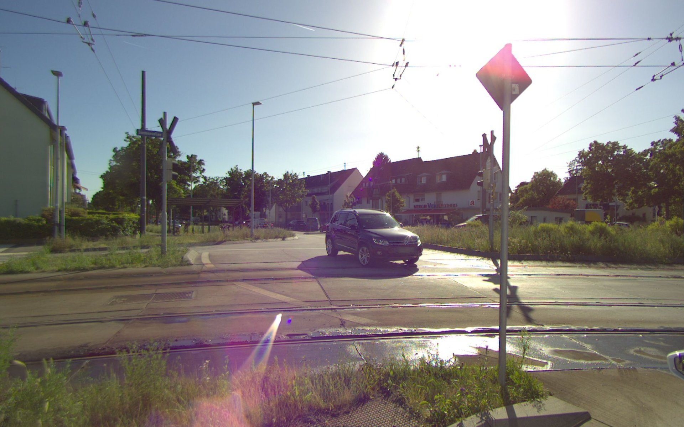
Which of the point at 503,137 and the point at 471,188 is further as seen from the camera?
the point at 471,188

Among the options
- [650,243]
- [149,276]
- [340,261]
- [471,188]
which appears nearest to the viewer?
[149,276]

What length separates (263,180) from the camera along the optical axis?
7498cm

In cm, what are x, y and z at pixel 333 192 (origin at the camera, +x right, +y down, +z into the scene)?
(-227, -465, 7156)

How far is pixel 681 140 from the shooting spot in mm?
32947

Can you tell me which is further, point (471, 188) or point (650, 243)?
point (471, 188)

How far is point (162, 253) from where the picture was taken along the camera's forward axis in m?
11.2

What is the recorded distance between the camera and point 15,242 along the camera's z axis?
56.6 feet

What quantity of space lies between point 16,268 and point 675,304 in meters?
14.2

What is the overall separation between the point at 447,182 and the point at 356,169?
29293mm

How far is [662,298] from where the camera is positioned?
21.2 ft

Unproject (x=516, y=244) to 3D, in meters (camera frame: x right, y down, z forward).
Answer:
(6.20, 0.99, 12.70)

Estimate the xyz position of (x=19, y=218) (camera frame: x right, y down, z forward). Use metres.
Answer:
(-16.58, 0.11, 17.91)

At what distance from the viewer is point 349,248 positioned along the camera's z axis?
35.8ft

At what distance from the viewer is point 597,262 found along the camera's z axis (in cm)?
1087

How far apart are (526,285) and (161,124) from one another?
11523 millimetres

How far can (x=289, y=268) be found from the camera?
9.47 metres

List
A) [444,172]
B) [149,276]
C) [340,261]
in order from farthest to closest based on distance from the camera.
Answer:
[444,172] → [340,261] → [149,276]

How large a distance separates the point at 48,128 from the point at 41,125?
55.8 inches

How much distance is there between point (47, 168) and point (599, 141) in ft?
178

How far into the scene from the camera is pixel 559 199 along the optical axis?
6395 centimetres

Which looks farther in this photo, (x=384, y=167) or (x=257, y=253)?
(x=384, y=167)

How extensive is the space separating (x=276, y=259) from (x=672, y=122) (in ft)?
152
